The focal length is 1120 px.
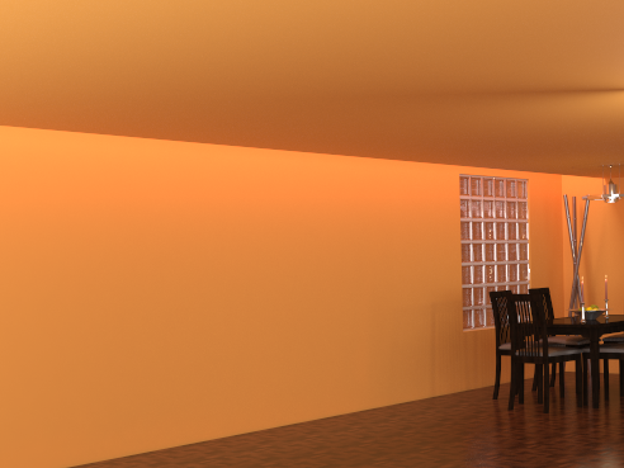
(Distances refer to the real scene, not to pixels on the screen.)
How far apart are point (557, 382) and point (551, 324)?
1.64m

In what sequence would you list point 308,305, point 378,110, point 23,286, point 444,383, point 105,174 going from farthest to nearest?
point 444,383, point 308,305, point 105,174, point 23,286, point 378,110

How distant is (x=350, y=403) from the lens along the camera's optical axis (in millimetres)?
7742

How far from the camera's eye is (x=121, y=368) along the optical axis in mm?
6226

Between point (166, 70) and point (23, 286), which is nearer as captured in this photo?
point (166, 70)

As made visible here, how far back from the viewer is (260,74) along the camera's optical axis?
403 cm

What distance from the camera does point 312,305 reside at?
7477 mm

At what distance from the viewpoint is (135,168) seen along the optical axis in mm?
6374

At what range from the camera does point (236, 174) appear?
6.99 meters

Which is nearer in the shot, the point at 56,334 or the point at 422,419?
the point at 56,334

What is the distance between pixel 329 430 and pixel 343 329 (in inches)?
38.0

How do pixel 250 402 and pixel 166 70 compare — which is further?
pixel 250 402

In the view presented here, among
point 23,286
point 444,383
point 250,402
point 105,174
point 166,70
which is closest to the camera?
point 166,70

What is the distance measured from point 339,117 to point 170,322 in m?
1.89

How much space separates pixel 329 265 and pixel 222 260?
39.8 inches

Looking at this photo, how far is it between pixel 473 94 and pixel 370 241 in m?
3.40

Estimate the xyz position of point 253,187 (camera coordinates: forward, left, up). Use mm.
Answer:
(7094, 368, 290)

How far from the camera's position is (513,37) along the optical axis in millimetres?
3485

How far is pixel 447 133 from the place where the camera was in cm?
605

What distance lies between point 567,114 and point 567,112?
0.10 metres

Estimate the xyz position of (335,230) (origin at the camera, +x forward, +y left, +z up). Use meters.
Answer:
(7.69, -0.16, 0.02)

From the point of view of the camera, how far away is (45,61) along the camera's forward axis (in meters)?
3.68

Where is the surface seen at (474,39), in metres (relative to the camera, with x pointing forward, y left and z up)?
(3.51, -0.50, 0.60)
